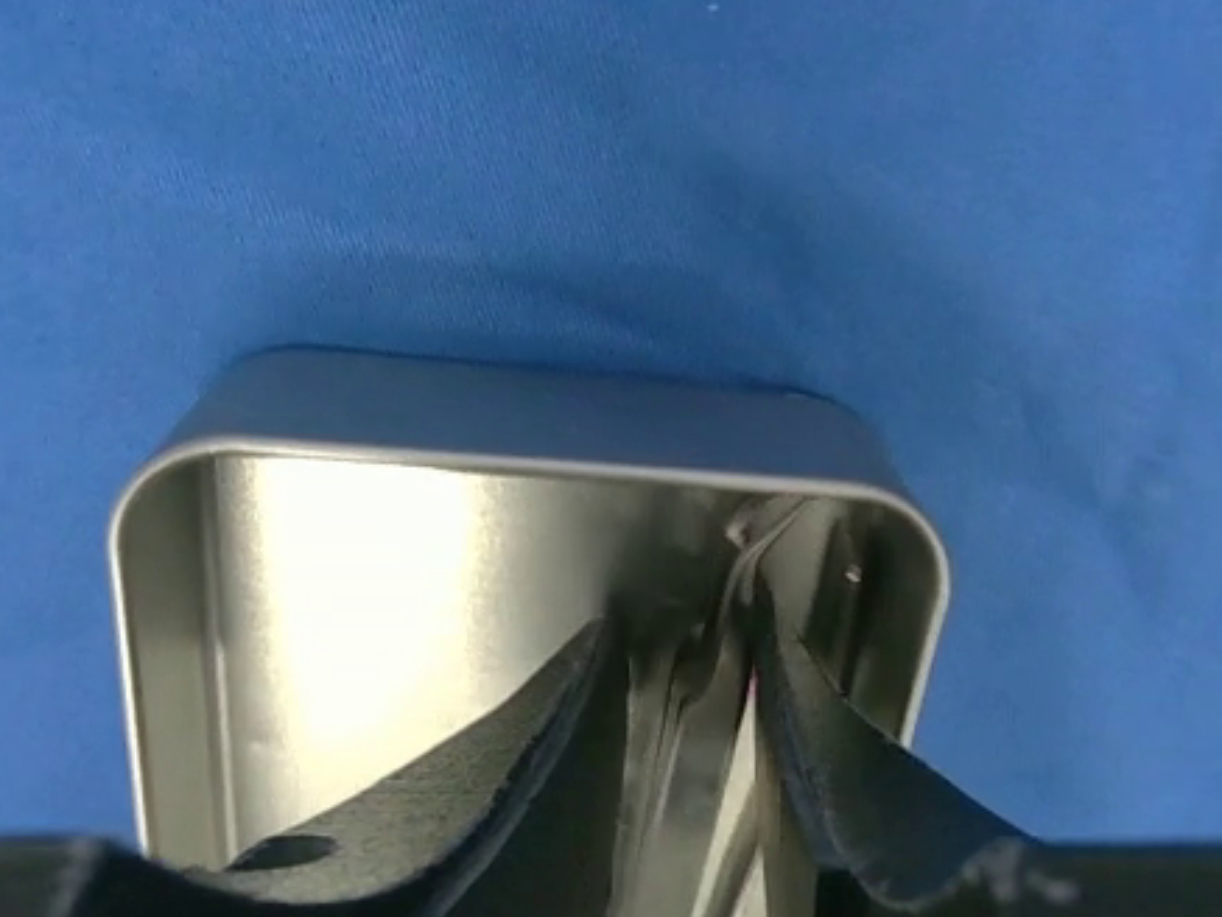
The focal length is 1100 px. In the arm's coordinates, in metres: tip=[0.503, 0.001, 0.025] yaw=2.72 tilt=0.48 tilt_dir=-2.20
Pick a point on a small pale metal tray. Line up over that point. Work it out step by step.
Small pale metal tray: at (364, 540)
Where the gripper would land: (692, 635)
Offset right in the image ~ -0.041 m
Offset up in the image ~ 0.017 m
Image right, in the arm's axes = (cos(yaw), sin(yaw)) = (cos(2.72), sin(2.72)) = (-0.912, 0.409)
Image up, in the arm's axes = (-sin(yaw), cos(yaw)) = (-0.409, -0.912)
Move = offset right * image right + offset up * image up = -0.041 * (-0.912, 0.409) + 0.017 * (-0.409, -0.912) = (0.030, -0.032) m
Goal = tip + move = (0.503, 0.001) + (0.030, -0.032) = (0.533, -0.031) m
Length of the move = sqrt(0.030**2 + (-0.032)**2) = 0.044 m
Already lined up (within 0.02 m)? 0.044 >= 0.02, so no
